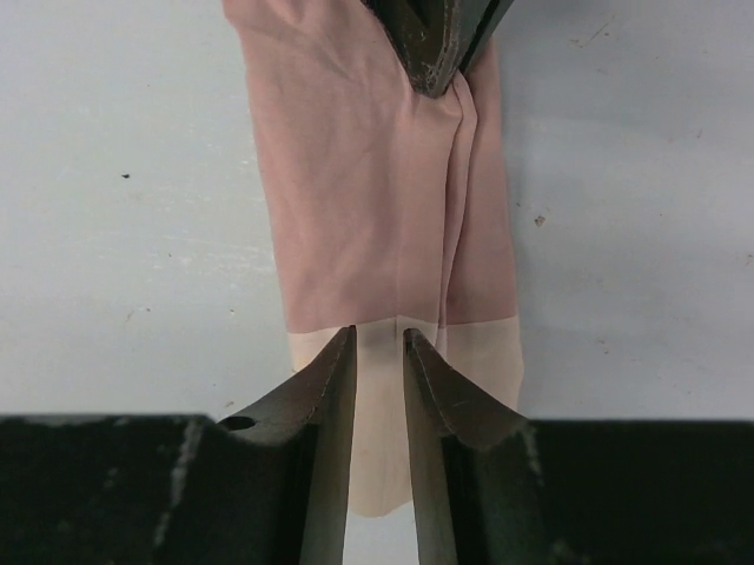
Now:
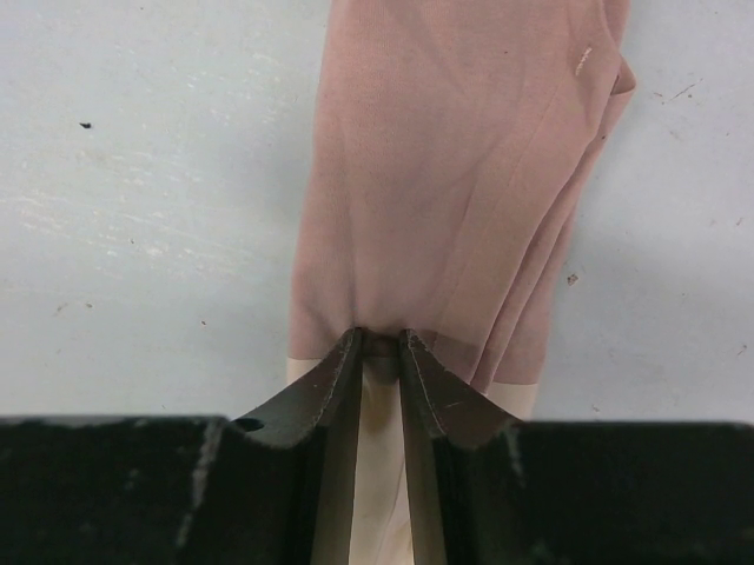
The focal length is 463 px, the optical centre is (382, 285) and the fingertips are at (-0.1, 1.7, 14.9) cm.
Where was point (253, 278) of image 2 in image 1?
[262, 268]
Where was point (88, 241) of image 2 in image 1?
[140, 260]
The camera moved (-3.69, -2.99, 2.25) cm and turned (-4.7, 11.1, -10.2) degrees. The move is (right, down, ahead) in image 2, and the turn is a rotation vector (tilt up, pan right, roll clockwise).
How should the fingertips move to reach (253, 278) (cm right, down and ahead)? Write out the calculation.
In image 1: (262, 268)
Lens distortion: small
With the camera's turn undone = (262, 268) rotated by (4.7, -11.1, 10.2) degrees = (168, 196)
Parallax in x = 168 − 253 = -85 px
Pixels from centre = 168 − 382 = -214 px
Depth = (focal length × move right − pixels from centre × move ahead) / parallax = (463 × (-3.69) − (-214) × 2.25) / (-85) = (-1708.47 − (-481.5)) / (-85) = -1226.97 / (-85) = 14.4 cm
Right of the camera = (x − centre x) × depth / focal length = (253 − 382) × 14.4 / 463 = -4.0 cm
Down from the camera = (y − centre y) × depth / focal length = (278 − 285) × 14.4 / 463 = -0.2 cm
From the fingertips = (right, down, depth) − fingertips = (-4.0, -0.2, 14.4) − (-0.1, 1.7, 14.9) = (-3.9, -1.9, -0.5) cm
Between the fingers? maybe
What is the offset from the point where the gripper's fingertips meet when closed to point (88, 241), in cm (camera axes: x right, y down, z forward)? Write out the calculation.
In image 1: (140, 260)
Lens distortion: small
With the camera's turn undone = (140, 260) rotated by (4.7, -11.1, 10.2) degrees = (21, 158)
Parallax in y = 158 − 241 = -83 px
Pixels from centre = 158 − 285 = -127 px
Depth = (focal length × move down − pixels from centre × move ahead) / parallax = (463 × (-2.99) − (-127) × 2.25) / (-83) = (-1384.37 − (-285.75)) / (-83) = -1098.62 / (-83) = 13.2 cm
Right of the camera = (x − centre x) × depth / focal length = (88 − 382) × 13.2 / 463 = -8.4 cm
Down from the camera = (y − centre y) × depth / focal length = (241 − 285) × 13.2 / 463 = -1.3 cm
From the fingertips = (right, down, depth) − fingertips = (-8.4, -1.3, 13.2) − (-0.1, 1.7, 14.9) = (-8.3, -3.0, -1.7) cm
Between the fingers? no
